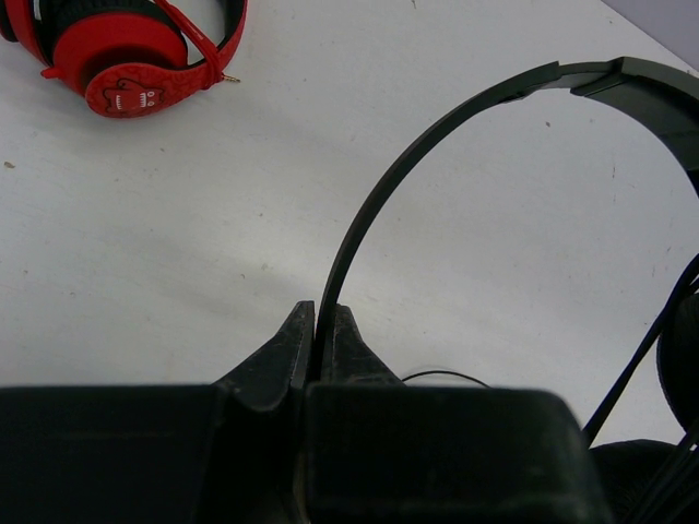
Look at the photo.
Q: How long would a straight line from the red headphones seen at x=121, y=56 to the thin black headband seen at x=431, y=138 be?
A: 25.7 centimetres
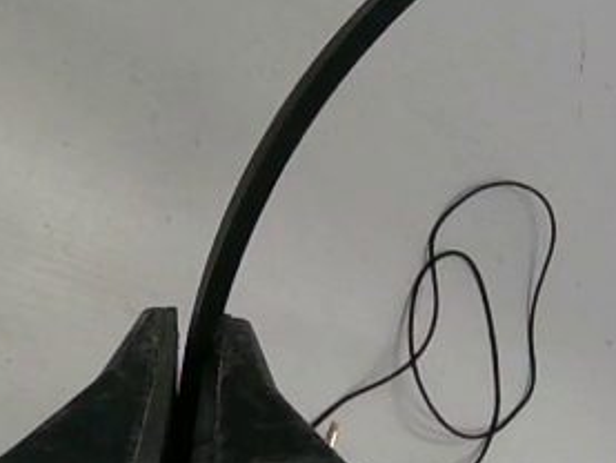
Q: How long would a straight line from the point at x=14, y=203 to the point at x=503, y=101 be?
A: 31.6 centimetres
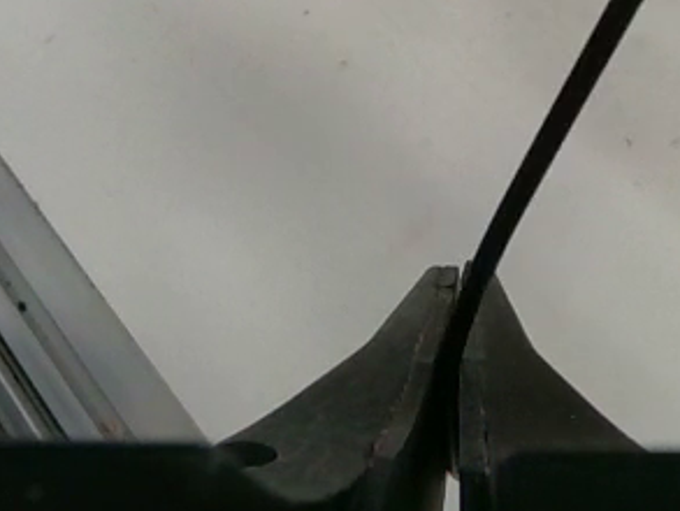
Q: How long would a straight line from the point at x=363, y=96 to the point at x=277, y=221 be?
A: 6.4 centimetres
